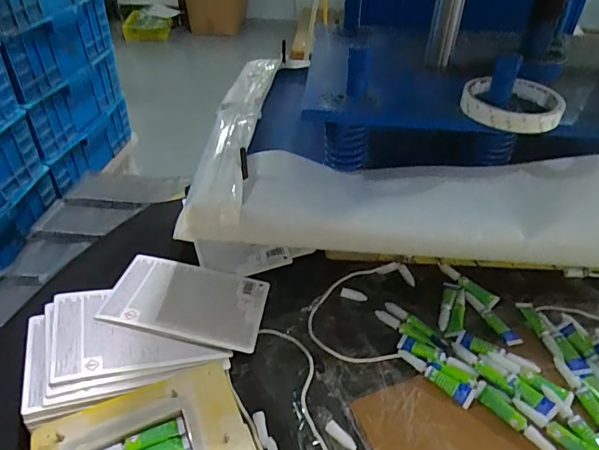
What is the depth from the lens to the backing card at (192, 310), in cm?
51.3
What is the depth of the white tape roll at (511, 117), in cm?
41.4
